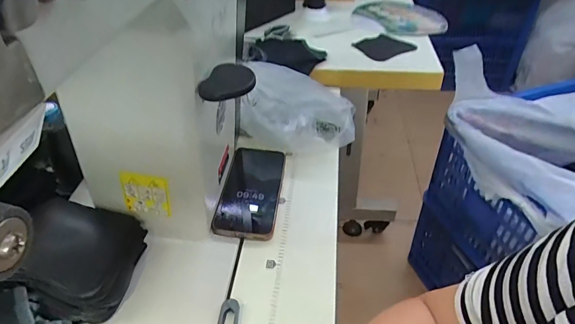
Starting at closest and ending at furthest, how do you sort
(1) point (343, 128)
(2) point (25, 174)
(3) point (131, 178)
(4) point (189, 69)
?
1. (4) point (189, 69)
2. (3) point (131, 178)
3. (2) point (25, 174)
4. (1) point (343, 128)

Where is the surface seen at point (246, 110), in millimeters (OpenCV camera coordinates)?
(-61, -77, 578)

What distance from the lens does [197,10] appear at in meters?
0.531

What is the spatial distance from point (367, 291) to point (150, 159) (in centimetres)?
104.1

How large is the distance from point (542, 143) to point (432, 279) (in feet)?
1.690

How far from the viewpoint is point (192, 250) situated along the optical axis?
1.481ft

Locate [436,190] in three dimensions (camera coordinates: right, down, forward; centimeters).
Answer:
(40.4, 7.8, 104.6)

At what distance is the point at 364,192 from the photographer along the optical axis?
1.826 m

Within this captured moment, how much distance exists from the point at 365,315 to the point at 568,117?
0.807 m

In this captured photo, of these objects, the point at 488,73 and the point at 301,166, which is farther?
the point at 488,73

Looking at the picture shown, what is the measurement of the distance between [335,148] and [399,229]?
101.0 centimetres

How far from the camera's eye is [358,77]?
74.9 centimetres

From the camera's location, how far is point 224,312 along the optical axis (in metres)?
0.397

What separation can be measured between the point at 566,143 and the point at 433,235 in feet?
1.435

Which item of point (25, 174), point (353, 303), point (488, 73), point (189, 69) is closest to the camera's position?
point (189, 69)

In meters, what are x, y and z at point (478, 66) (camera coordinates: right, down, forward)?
(0.488, -0.244, 0.988)

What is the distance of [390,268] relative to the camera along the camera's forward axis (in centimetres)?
133.0

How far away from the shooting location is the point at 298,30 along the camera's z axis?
102.3 centimetres

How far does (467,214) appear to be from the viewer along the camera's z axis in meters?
1.006

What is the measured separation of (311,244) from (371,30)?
26.19 inches

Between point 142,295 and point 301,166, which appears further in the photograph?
point 301,166

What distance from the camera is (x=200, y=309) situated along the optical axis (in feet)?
1.312

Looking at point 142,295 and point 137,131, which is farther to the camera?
point 142,295
